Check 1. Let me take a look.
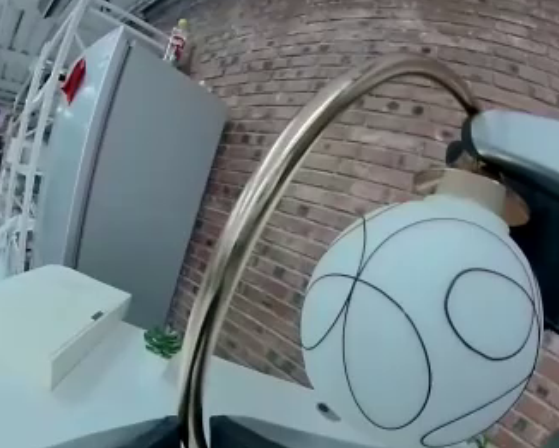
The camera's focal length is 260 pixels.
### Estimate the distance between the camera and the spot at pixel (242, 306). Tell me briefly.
Approximately 101.5 centimeters.

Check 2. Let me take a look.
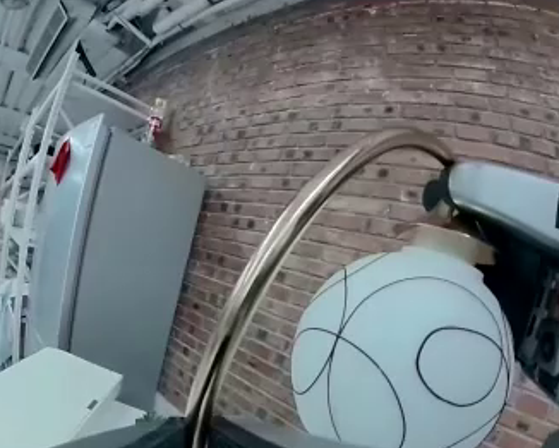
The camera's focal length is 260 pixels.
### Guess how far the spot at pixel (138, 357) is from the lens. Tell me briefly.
Around 90.2 centimeters.

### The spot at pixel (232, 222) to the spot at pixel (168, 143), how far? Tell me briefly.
Best guess: 77.2 centimeters.

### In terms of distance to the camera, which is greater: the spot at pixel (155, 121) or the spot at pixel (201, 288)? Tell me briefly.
Probably the spot at pixel (201, 288).

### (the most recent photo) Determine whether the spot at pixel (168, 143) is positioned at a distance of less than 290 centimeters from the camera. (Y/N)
Y

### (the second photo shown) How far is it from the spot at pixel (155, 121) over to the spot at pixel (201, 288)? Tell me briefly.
Just about 75.3 centimeters.

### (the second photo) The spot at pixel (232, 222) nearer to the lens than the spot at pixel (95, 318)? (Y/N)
N

